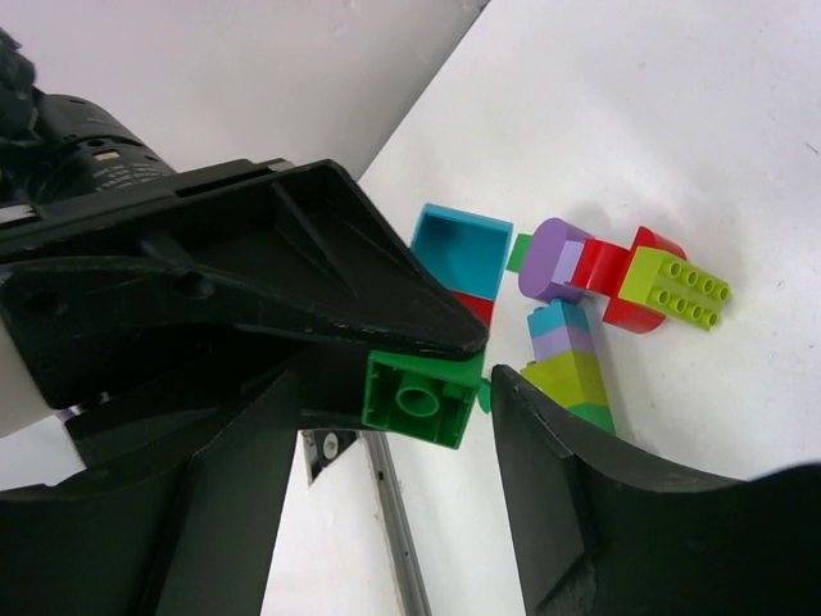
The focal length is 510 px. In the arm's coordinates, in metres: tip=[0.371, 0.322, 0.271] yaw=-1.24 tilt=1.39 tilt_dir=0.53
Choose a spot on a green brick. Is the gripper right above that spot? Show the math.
Green brick: pixel (420, 398)
Going straight down, the gripper lands at: (395, 377)
Error right in the picture ≈ 0.000 m
Error up in the picture ≈ -0.005 m
Picture right, in the arm's axes = (cos(yaw), sin(yaw)) = (cos(-1.24), sin(-1.24)) = (0.325, -0.946)
Picture up, in the arm's axes = (-sin(yaw), cos(yaw)) = (0.946, 0.325)
Move = error right * picture right + error up * picture up = 0.000 * (0.325, -0.946) + (-0.005) * (0.946, 0.325) = (-0.005, -0.002) m
New position = tip + move = (0.371, 0.322) + (-0.005, -0.002) = (0.366, 0.320) m
Distance to move = sqrt((-0.005)^2 + (-0.002)^2) = 0.005 m
Lined up (within 0.02 m)? 0.005 < 0.02, so yes
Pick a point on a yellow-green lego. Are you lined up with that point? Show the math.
Yellow-green lego: pixel (662, 282)
Going straight down, the gripper lands at: (395, 377)
Error right in the picture ≈ 0.020 m
Error up in the picture ≈ 0.084 m
Picture right, in the arm's axes = (cos(yaw), sin(yaw)) = (cos(-1.24), sin(-1.24)) = (0.325, -0.946)
Picture up, in the arm's axes = (-sin(yaw), cos(yaw)) = (0.946, 0.325)
Move = error right * picture right + error up * picture up = 0.020 * (0.325, -0.946) + 0.084 * (0.946, 0.325) = (0.086, 0.008) m
New position = tip + move = (0.371, 0.322) + (0.086, 0.008) = (0.457, 0.330) m
Distance to move = sqrt(0.086^2 + 0.008^2) = 0.086 m
Lined up (within 0.02 m)? 0.086 >= 0.02, so no
